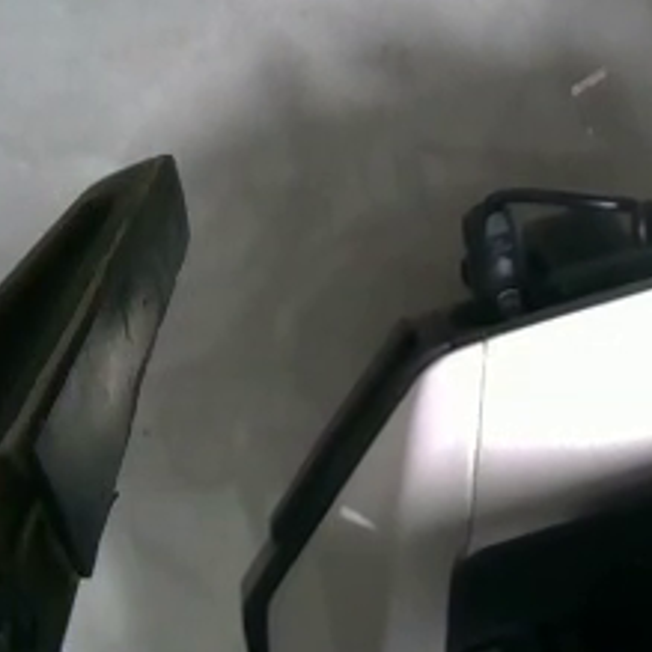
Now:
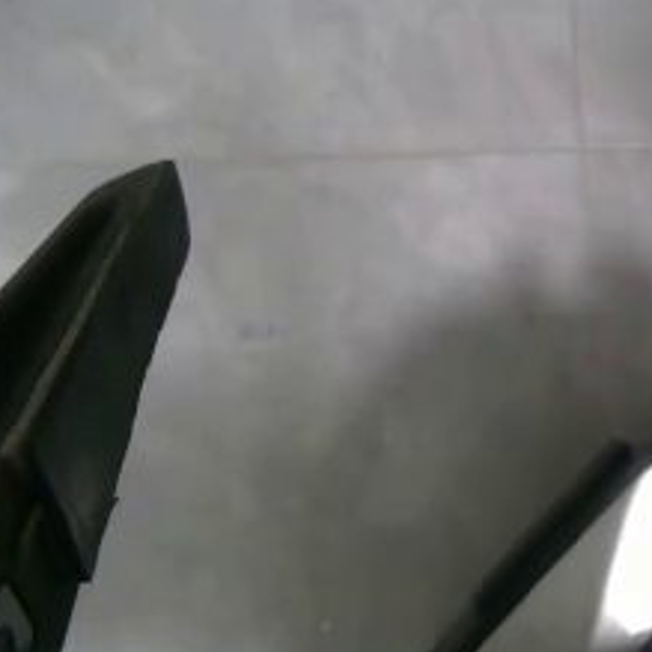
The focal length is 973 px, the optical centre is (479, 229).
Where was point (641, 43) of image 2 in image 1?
out of view
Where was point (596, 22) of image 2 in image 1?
out of view
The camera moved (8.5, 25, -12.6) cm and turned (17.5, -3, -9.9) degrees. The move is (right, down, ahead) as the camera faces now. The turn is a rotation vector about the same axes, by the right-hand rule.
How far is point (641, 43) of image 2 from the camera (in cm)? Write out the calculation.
Match in image 1: out of view, so can't triangulate
Depth by eye ≈ 81.2 cm
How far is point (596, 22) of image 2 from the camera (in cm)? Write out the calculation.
Match in image 1: out of view, so can't triangulate
Depth by eye ≈ 81.0 cm
